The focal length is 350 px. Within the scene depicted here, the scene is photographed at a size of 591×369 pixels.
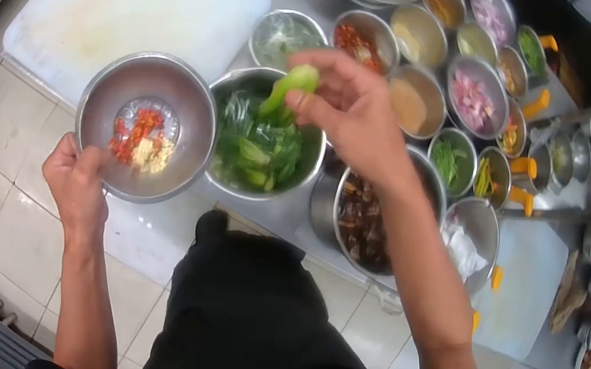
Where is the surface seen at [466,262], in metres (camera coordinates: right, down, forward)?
(0.321, 0.149, 0.573)

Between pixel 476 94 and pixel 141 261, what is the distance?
129.1 centimetres

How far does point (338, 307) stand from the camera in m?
1.442

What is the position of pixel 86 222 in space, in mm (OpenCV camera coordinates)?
(-201, 42, 290)

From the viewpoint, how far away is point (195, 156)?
0.379 m

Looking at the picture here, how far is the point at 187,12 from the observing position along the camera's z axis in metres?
0.488

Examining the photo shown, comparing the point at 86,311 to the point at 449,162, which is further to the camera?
the point at 449,162

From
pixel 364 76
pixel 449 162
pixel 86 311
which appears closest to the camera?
pixel 364 76

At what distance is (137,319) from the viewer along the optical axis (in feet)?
4.714

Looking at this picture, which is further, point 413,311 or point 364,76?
point 413,311

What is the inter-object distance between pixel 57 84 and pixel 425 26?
674 mm

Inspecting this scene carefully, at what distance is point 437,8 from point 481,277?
0.546m

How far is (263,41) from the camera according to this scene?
1.516ft

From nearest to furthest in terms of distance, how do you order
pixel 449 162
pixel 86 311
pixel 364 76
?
1. pixel 364 76
2. pixel 86 311
3. pixel 449 162

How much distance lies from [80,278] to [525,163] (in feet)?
2.497

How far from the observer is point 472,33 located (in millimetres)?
619

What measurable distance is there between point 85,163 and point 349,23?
0.489 m

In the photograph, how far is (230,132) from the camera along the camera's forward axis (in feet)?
1.654

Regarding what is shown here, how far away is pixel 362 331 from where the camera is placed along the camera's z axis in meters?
1.510

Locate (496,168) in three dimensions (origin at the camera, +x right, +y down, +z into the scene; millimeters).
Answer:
(419, -21, 626)

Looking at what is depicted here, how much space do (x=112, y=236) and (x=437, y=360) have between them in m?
1.248

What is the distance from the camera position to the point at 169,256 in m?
1.322
